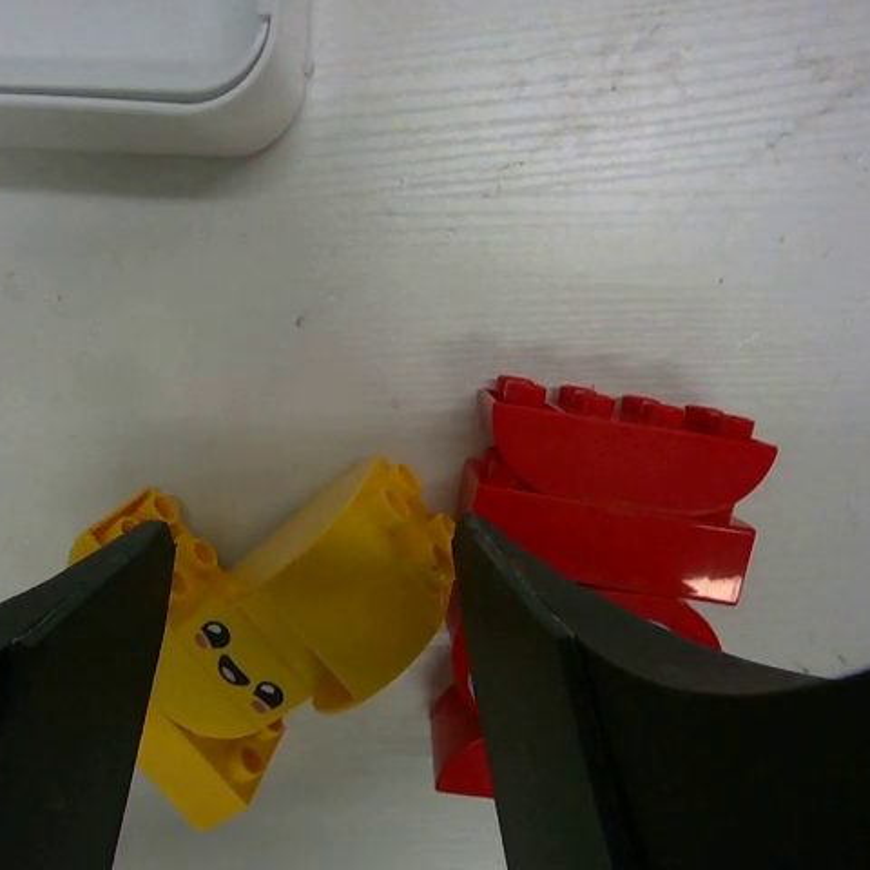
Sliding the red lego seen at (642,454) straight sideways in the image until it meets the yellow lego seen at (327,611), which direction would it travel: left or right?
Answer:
Left
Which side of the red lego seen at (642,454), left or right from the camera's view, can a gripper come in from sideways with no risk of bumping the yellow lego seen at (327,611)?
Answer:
Right
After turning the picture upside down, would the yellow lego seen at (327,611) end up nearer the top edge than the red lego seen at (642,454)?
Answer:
Yes
